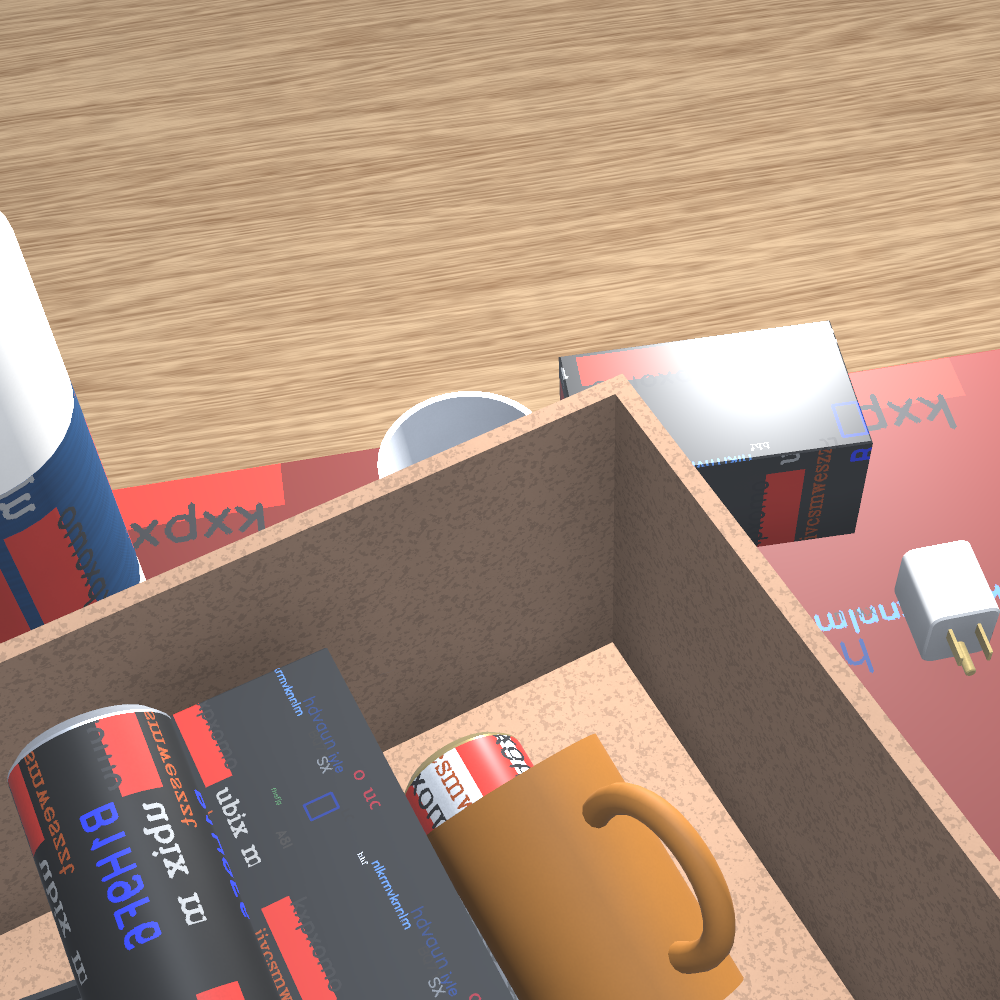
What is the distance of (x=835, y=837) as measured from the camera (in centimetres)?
58.7

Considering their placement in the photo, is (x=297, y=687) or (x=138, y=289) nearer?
(x=297, y=687)

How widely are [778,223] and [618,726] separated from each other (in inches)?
49.72

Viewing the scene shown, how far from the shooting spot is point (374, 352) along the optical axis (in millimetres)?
1794

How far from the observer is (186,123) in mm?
2033

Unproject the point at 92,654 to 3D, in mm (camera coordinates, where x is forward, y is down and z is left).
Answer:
(570, 52, 138)

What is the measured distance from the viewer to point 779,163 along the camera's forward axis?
1.941 metres

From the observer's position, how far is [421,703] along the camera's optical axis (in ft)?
2.293

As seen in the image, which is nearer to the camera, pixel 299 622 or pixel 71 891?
pixel 71 891

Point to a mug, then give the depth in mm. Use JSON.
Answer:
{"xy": [591, 886], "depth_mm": 530}

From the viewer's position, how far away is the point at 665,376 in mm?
747

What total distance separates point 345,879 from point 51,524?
0.630 feet

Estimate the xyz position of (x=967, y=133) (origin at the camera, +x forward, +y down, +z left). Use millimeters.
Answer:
(1957, -426, -543)

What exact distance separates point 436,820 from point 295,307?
1256mm

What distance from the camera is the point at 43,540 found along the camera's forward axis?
0.642 metres

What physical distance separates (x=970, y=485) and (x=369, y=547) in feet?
1.064

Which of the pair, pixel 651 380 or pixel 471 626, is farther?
pixel 651 380

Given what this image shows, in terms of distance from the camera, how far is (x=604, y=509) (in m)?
0.659
